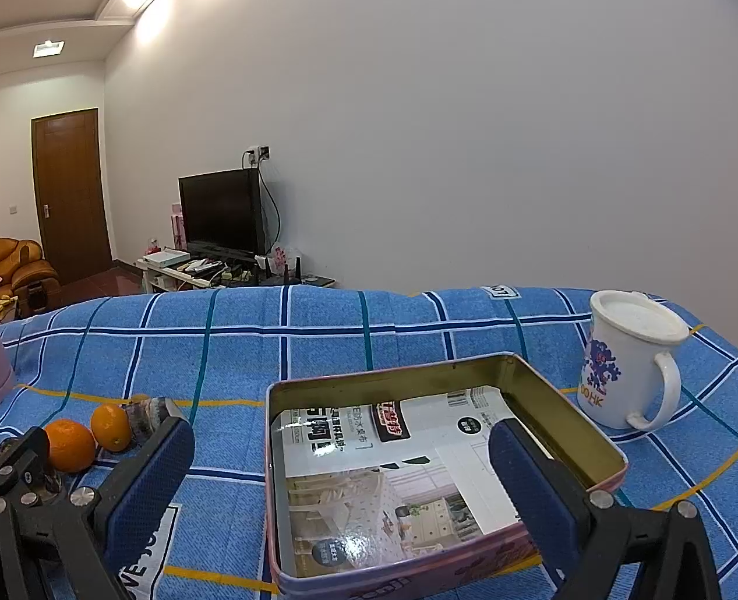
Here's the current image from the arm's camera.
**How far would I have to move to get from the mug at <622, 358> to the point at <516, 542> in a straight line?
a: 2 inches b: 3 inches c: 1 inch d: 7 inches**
d: 7 inches

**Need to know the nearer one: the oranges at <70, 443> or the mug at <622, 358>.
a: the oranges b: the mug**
a: the oranges

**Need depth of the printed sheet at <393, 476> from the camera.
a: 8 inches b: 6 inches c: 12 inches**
a: 8 inches

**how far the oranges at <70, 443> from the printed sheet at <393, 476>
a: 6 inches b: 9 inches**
b: 9 inches

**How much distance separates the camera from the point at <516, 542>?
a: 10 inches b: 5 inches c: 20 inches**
b: 5 inches

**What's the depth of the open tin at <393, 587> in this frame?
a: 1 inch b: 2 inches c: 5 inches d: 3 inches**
c: 5 inches

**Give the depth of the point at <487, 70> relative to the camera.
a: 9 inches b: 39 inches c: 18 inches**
b: 39 inches

